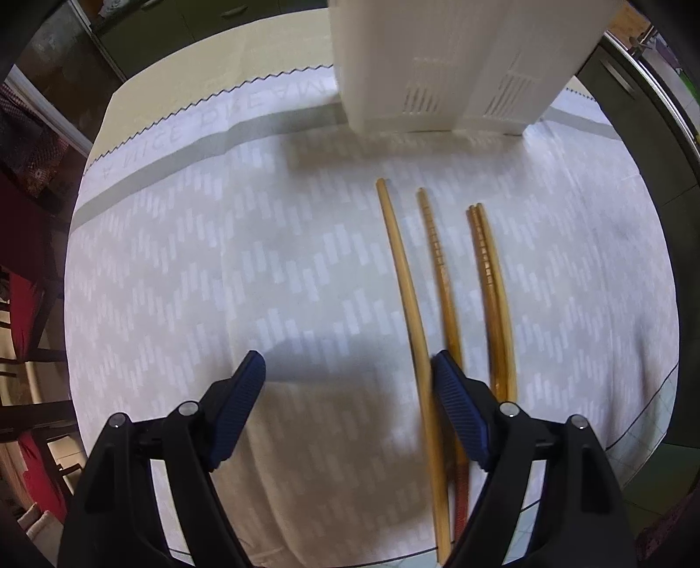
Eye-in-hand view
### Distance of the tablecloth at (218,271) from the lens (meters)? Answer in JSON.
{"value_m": 0.129}

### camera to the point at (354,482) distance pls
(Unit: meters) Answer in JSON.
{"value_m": 0.110}

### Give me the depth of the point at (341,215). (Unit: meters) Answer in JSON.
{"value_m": 0.133}

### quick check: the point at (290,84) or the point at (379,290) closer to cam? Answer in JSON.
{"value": "point at (379,290)"}

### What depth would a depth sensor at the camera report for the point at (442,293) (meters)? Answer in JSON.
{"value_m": 0.126}

